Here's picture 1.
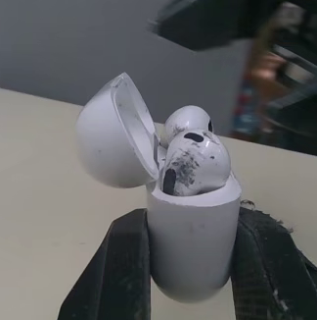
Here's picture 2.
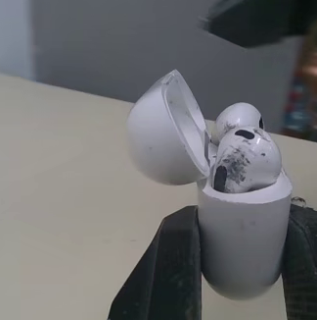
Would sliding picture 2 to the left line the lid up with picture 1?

Yes.

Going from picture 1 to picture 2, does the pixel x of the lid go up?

Yes.

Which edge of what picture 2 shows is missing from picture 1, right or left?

Left.

